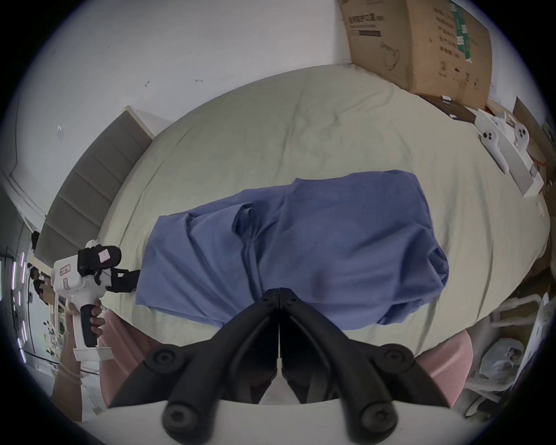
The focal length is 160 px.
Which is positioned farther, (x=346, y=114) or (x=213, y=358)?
(x=346, y=114)

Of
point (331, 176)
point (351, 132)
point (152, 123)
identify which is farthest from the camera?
point (152, 123)

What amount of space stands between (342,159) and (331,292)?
19.7 centimetres

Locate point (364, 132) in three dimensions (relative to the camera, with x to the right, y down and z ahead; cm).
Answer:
(16.2, -16.9, 25.2)

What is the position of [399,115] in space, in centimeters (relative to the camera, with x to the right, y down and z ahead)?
(27.8, -24.7, 25.5)

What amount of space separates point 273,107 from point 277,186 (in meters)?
0.337

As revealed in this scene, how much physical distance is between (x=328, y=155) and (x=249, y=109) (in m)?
0.379

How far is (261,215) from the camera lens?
0.221 meters

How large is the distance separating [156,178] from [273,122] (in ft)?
1.345

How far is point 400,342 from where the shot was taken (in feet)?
0.347

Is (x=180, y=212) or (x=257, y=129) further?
(x=257, y=129)

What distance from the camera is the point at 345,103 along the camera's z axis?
321mm

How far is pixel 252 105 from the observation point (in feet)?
1.541

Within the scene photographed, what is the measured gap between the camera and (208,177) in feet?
1.037

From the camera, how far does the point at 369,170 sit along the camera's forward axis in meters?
0.210

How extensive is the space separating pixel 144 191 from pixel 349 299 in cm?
61.9

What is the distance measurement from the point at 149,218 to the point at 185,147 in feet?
0.908

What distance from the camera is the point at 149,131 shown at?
0.896m

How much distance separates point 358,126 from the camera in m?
0.265

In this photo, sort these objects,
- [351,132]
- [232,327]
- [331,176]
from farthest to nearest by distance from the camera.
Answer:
[351,132] → [331,176] → [232,327]

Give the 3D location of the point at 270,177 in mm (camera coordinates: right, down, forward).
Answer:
(-13, -73, 258)

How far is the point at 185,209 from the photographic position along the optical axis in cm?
29.0
